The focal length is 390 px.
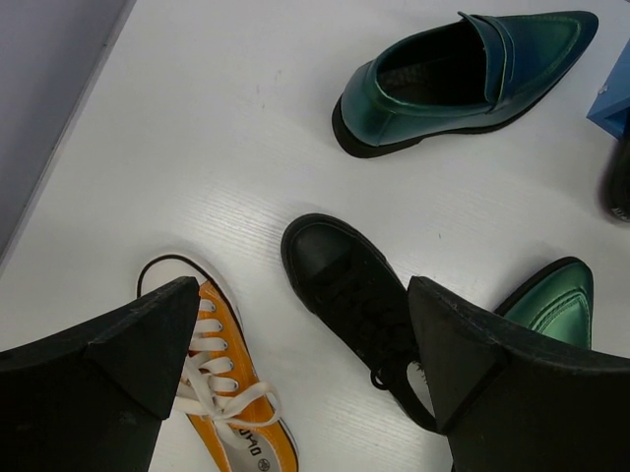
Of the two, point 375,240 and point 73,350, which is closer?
point 73,350

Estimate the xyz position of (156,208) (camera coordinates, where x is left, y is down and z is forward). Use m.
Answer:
(0.160, -0.032, 0.379)

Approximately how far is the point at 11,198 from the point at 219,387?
0.927 ft

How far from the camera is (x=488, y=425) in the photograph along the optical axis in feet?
0.265

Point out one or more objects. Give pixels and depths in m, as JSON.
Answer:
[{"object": "orange sneaker", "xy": [231, 393], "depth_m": 0.308}, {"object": "black shoe", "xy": [345, 285], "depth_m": 0.343}]

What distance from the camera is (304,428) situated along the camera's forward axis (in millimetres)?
380

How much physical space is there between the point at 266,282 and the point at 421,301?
0.887ft

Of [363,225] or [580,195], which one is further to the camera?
[580,195]

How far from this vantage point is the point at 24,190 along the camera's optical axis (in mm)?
379

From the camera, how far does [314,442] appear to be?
380mm

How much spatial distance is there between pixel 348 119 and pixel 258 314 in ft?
0.676

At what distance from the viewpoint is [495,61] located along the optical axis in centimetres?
33.4

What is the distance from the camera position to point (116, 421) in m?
0.089

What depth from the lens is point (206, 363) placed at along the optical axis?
31.1 centimetres

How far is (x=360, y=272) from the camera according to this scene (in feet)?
1.140

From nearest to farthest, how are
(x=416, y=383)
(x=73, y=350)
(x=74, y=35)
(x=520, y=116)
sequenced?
1. (x=73, y=350)
2. (x=416, y=383)
3. (x=74, y=35)
4. (x=520, y=116)

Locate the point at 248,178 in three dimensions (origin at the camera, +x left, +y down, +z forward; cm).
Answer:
(7.0, -6.4, 39.1)

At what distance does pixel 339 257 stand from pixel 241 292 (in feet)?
0.352
